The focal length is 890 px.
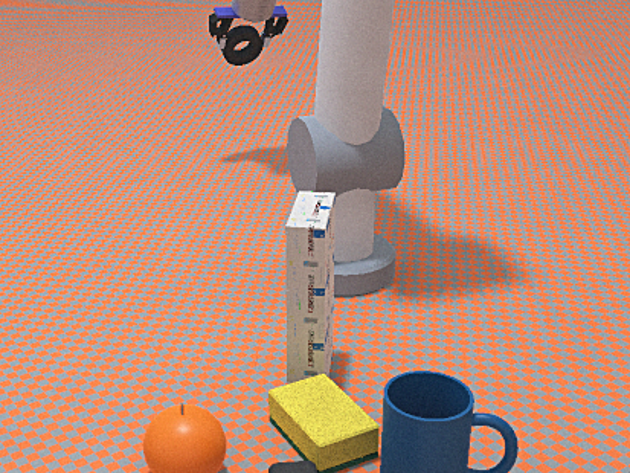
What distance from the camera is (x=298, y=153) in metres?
1.04

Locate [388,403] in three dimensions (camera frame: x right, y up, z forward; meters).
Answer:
(0.057, -0.131, 0.704)

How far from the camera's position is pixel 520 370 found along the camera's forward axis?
3.031ft

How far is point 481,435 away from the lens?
2.702 feet

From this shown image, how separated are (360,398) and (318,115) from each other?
0.33m

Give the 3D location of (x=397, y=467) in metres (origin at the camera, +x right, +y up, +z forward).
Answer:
(0.065, -0.184, 0.715)

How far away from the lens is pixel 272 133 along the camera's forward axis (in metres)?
1.63

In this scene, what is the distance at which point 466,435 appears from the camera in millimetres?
706

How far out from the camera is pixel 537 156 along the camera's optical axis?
1508mm

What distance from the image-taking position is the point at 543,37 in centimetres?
231.6

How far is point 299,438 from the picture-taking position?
78.1 centimetres

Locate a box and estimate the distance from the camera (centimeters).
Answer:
(310, 286), 81.6 centimeters
